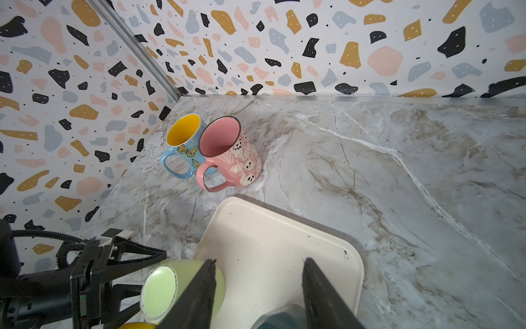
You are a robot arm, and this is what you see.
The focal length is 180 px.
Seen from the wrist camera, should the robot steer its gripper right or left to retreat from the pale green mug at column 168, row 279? Right
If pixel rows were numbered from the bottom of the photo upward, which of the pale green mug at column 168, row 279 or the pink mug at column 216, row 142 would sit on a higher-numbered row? The pink mug
